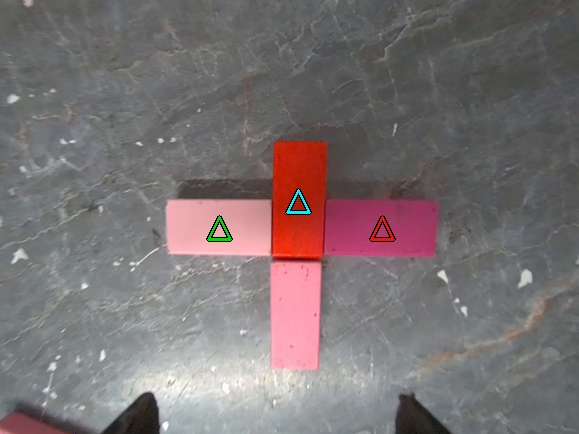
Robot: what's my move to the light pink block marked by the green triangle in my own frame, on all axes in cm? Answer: 3.6 cm to the left, 2.5 cm up, 8.4 cm forward
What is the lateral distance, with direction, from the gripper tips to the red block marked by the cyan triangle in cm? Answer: 0.8 cm to the right
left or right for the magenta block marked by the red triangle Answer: right
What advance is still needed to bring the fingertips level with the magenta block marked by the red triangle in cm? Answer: 8.0 cm
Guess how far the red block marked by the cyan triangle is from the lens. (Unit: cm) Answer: 15.5 cm
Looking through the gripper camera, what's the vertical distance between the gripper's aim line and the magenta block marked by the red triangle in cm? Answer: 2.7 cm up
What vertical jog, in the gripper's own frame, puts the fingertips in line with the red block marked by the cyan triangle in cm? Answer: 3.9 cm up
